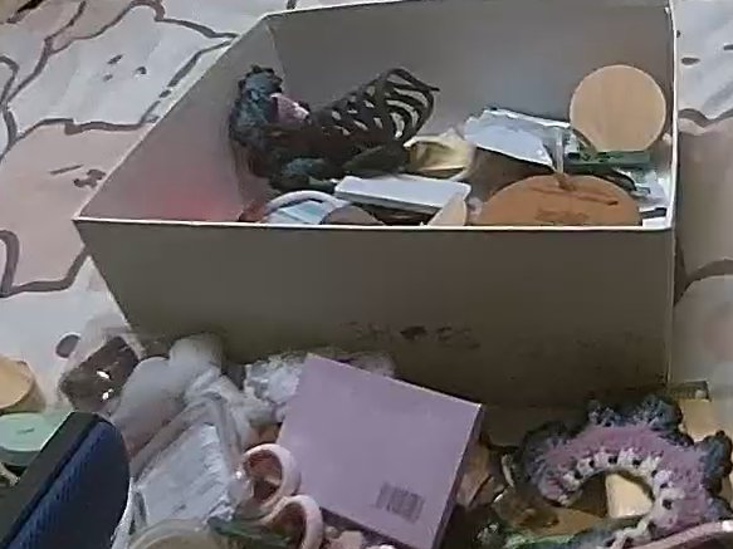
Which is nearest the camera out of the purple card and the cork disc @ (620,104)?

the purple card

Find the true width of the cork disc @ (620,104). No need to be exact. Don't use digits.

sixty-five millimetres

